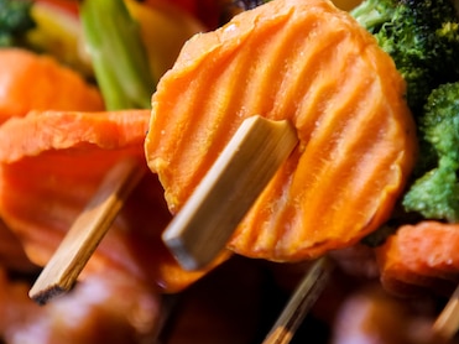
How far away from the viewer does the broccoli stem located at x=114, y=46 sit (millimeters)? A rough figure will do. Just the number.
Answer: 206
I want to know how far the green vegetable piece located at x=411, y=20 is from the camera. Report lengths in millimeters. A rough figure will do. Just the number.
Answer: 180
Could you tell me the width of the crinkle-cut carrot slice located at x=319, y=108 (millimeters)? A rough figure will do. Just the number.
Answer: 34
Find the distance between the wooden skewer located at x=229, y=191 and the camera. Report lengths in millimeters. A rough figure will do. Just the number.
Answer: 162
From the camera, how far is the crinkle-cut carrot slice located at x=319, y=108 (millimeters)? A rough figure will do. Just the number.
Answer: 173
